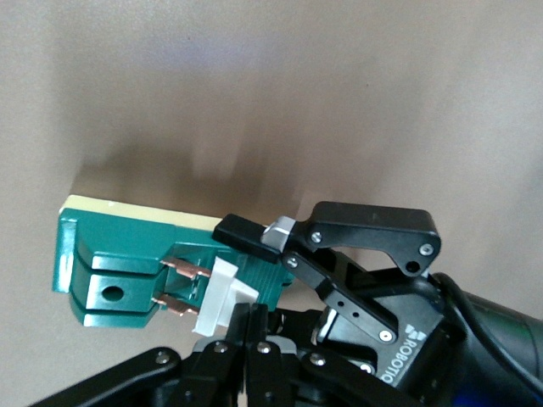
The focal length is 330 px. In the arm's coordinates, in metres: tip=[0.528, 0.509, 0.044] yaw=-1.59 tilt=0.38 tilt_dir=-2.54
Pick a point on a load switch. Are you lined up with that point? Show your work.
Load switch: pixel (162, 264)
Going straight down, the gripper lands at: (239, 275)
Offset right in the image ~ -0.037 m
Offset up in the image ~ 0.041 m
Image right, in the arm's axes = (cos(yaw), sin(yaw)) = (cos(-1.59), sin(-1.59)) = (-0.019, -1.000)
Image up, in the arm's axes = (-sin(yaw), cos(yaw)) = (1.000, -0.019)
Move = offset right * image right + offset up * image up = -0.037 * (-0.019, -1.000) + 0.041 * (1.000, -0.019) = (0.042, 0.036) m
Goal = tip + move = (0.528, 0.509) + (0.042, 0.036) = (0.570, 0.545) m
Distance to move = sqrt(0.042**2 + 0.036**2) = 0.055 m
Lined up (within 0.02 m)? 0.055 >= 0.02, so no
